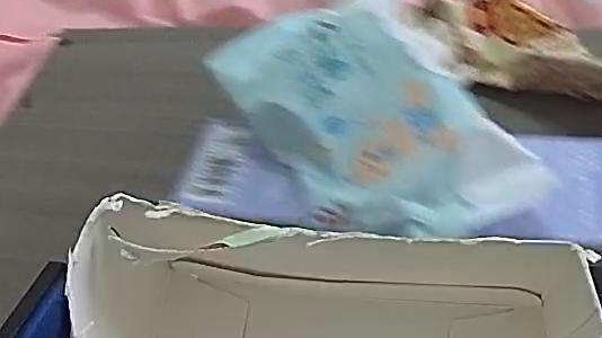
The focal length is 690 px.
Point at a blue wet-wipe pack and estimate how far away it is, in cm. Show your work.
Position in the image: (346, 94)
Opposite edges: (301, 192), (442, 69)
Size in the image = √((442 − 301)² + (192 − 69)²) = 187 px
Real size ≈ 5.6 cm
Depth = focal length × real size ÷ size in the image = 690 × 5.6 ÷ 187 = 20.7 cm
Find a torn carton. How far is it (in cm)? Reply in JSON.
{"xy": [302, 328], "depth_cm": 10.1}
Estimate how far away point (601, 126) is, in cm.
26.3
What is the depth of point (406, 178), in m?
0.195
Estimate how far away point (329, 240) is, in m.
0.106
